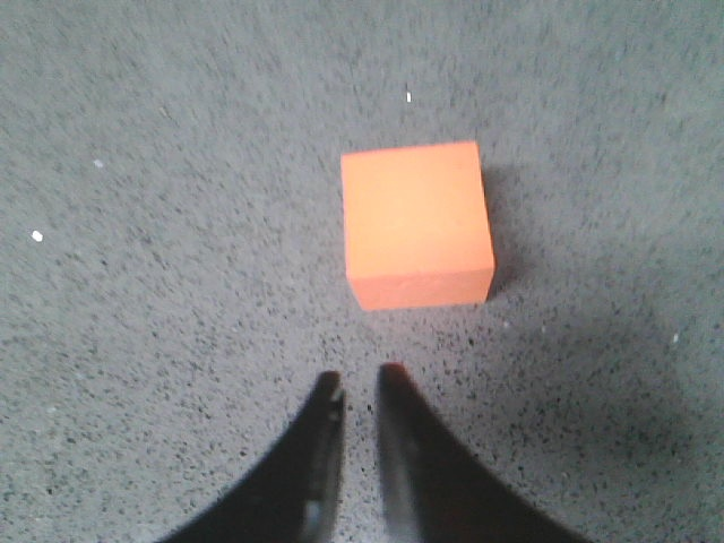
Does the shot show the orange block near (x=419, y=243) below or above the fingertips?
above

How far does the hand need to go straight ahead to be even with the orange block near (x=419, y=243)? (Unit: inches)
4.8 in

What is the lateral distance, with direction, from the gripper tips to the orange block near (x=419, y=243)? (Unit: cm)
right: 2.1 cm

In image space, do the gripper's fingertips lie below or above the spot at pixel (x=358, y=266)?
below

